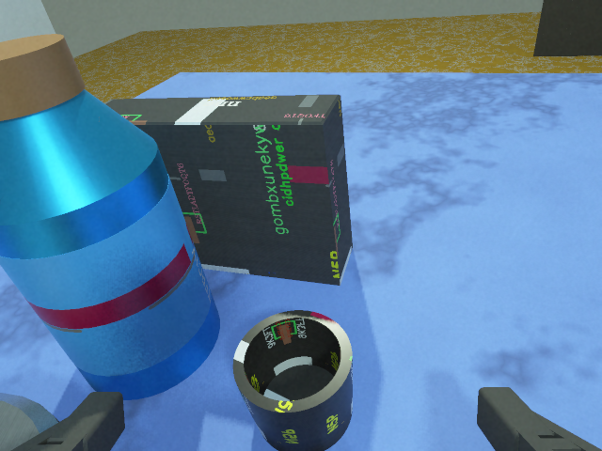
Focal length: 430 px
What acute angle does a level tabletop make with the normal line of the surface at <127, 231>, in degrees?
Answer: 1
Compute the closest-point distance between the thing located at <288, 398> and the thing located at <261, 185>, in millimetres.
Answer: 39
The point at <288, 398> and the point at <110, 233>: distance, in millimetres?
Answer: 77
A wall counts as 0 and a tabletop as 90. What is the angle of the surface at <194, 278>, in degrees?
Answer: 0
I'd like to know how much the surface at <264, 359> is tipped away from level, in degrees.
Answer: 87
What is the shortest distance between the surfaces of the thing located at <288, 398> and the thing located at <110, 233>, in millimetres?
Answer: 26
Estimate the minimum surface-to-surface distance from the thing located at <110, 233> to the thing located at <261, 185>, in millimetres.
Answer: 14
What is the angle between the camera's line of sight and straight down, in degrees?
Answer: 54
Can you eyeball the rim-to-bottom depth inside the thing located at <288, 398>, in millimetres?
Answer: 23
